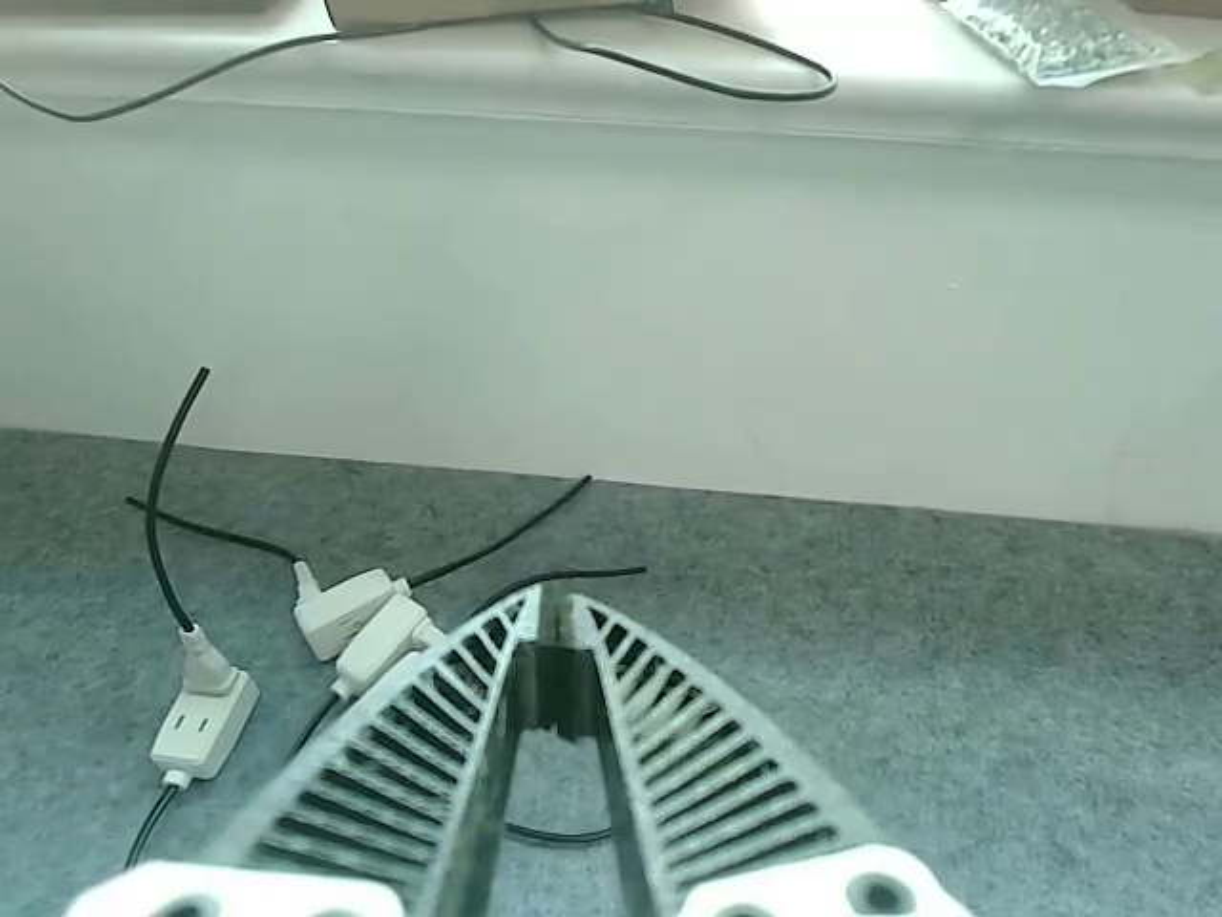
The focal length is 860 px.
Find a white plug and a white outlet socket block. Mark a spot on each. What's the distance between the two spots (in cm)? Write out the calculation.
White plug: pixel (401, 629), depth ~ 42.7 cm
White outlet socket block: pixel (201, 726), depth ~ 40.4 cm
Offset in the image plane ~ 9.6 cm
Depth offset = 42.7 - 40.4 = 2.3 cm
Straight-line distance = sqrt(offset in the image plane**2 + depth offset**2) = sqrt(9.6**2 + 2.3**2) = 9.9 cm
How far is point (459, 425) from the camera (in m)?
0.51
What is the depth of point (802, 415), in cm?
47.2
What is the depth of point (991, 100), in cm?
31.5
